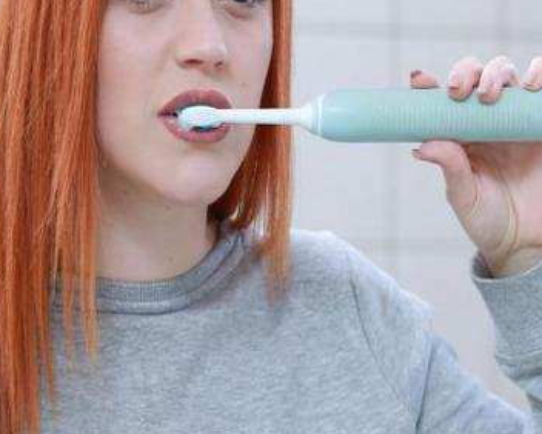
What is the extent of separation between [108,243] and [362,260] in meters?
0.13

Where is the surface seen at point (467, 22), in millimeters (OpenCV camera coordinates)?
(99, -98, 708)

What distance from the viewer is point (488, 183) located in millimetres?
717

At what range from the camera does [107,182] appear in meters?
0.67

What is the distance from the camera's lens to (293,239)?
70 cm

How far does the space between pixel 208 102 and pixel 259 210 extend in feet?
0.20

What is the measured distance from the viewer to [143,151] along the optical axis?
67cm

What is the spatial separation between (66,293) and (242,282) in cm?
8

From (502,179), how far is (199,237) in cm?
16

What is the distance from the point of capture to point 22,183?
2.16 feet

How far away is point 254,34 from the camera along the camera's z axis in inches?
26.4

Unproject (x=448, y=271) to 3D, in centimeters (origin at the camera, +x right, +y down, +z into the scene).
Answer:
(9, 3, 71)

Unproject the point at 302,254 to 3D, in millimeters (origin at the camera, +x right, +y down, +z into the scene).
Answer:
(16, 19, 702)

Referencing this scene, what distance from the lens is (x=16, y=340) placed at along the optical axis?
0.67 meters

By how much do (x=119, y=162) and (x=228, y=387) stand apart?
121 mm

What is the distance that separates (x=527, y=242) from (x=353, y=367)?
11cm

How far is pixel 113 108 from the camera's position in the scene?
2.16 ft

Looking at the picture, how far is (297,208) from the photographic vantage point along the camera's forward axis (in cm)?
70
